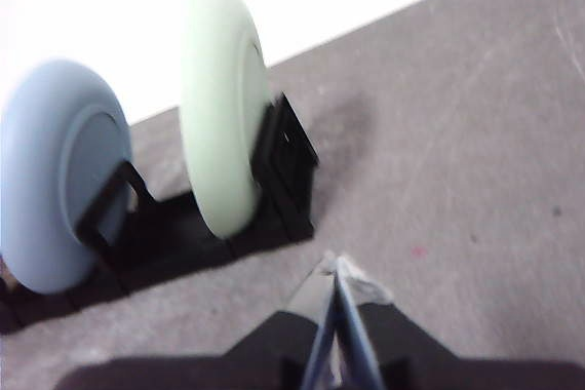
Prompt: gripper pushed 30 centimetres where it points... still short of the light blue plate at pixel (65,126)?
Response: Nope.

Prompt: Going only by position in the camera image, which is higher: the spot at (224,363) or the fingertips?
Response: The fingertips.

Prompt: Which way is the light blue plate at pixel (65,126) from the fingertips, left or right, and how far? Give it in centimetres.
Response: 20.6 left

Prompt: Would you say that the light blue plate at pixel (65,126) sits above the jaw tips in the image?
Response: Yep.

